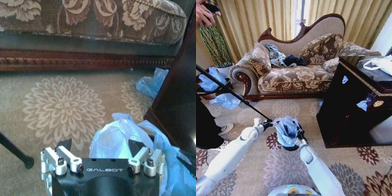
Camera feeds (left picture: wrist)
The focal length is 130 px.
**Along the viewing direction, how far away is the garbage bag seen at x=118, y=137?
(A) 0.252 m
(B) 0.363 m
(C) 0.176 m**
A

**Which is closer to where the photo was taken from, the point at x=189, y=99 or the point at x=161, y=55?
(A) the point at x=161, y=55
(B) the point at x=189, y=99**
B

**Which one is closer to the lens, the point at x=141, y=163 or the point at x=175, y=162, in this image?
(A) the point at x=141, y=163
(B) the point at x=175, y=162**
A

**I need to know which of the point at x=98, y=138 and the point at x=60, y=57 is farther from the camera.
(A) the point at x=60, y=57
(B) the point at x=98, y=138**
A

